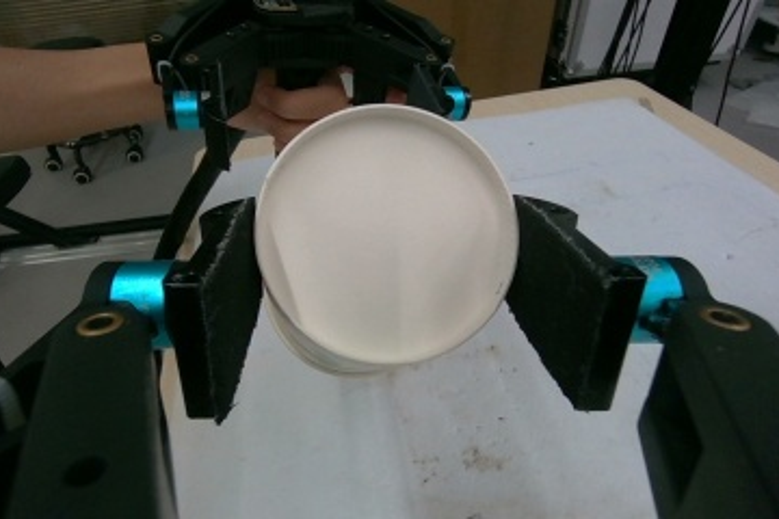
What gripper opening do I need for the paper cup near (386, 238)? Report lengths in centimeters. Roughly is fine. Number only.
5
